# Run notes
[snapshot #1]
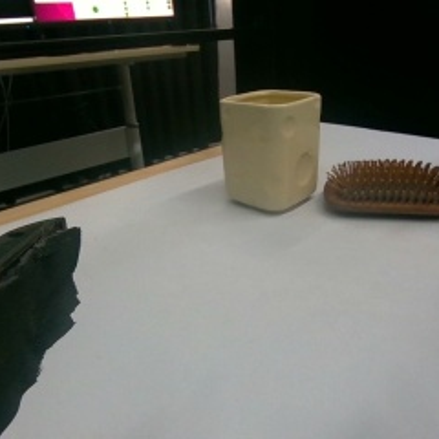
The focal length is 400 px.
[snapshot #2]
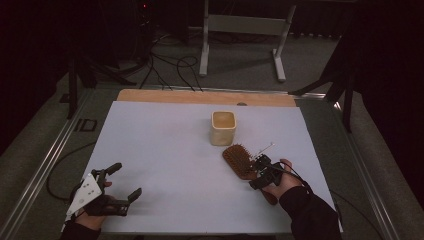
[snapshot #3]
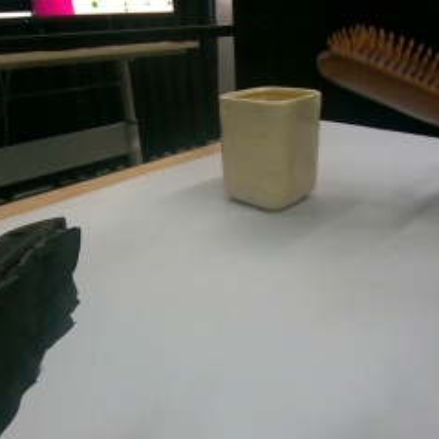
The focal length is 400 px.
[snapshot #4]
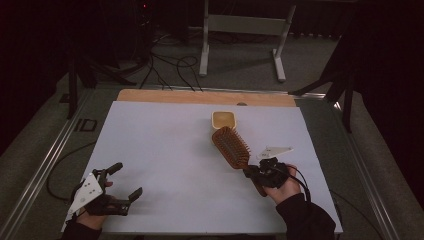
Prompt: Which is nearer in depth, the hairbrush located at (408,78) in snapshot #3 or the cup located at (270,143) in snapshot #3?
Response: the hairbrush

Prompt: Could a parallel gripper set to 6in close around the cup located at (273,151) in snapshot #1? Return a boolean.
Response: true

